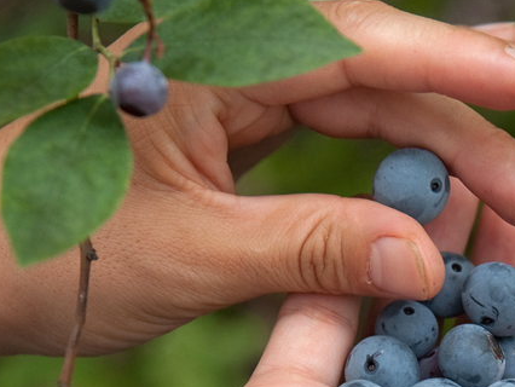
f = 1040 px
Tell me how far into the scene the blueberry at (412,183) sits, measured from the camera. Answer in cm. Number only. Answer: 27.1
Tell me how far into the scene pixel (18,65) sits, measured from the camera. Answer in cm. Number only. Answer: 19.1
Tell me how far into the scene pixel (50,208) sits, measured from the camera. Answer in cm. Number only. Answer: 17.6
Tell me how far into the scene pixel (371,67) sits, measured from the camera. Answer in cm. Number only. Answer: 26.3
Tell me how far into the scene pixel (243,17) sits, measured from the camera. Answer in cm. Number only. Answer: 18.7
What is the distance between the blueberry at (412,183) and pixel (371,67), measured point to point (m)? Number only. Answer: 0.032
